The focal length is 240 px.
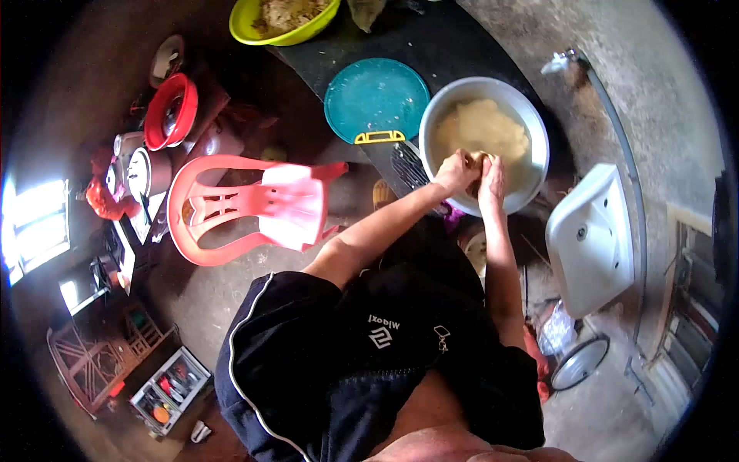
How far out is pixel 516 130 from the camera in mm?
542

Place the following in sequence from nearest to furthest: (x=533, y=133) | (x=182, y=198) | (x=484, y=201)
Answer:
(x=484, y=201), (x=533, y=133), (x=182, y=198)

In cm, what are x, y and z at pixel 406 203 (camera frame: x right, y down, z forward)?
(6.4, -4.6, 41.5)

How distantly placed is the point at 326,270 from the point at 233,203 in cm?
83.3

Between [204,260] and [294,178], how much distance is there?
1.727 ft

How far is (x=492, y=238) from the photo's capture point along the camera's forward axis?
0.42 metres

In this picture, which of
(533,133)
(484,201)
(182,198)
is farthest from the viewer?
(182,198)

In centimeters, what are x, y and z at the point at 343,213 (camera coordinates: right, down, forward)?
(-16.3, -10.2, 147.1)

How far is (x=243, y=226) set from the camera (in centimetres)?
157.4

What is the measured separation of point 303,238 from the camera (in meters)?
1.03

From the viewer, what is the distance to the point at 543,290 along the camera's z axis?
1.33 metres

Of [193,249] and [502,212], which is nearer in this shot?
[502,212]

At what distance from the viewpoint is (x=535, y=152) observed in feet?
1.72

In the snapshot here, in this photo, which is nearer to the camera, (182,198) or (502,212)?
(502,212)

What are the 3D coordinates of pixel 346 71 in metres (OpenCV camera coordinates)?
(-0.068, -0.474, 0.594)

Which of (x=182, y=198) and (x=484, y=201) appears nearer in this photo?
(x=484, y=201)

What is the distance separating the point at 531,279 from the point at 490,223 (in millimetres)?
1454

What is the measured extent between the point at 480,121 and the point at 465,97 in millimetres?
81

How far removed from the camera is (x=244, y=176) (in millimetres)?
1371

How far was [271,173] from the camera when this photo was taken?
98.0 centimetres

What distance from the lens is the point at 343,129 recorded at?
25.63 inches

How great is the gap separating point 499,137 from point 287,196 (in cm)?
87.5

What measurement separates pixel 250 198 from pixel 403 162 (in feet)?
2.41
